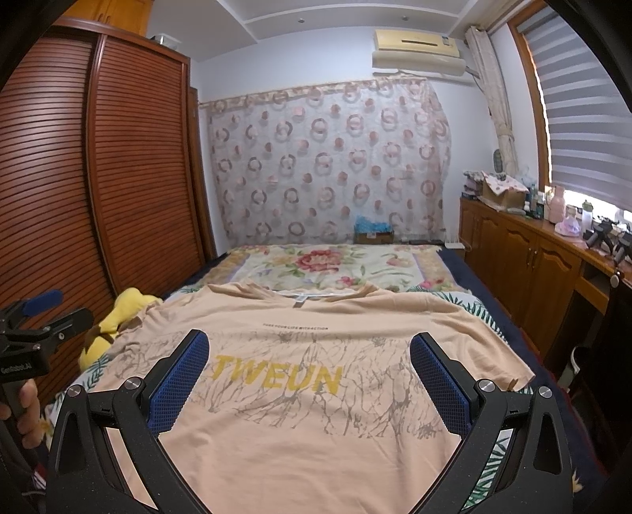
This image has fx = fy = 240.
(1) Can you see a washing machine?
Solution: No.
(2) how far away is the yellow plush toy from the camera in this shot
Round it. Use a full sentence.
Solution: The yellow plush toy sits 0.5 m from the camera.
(3) How far away from the viewer does pixel column 375, row 267 sit? Round it. Use a full sentence.
Solution: Measured from the camera, pixel column 375, row 267 is 1.2 m away.
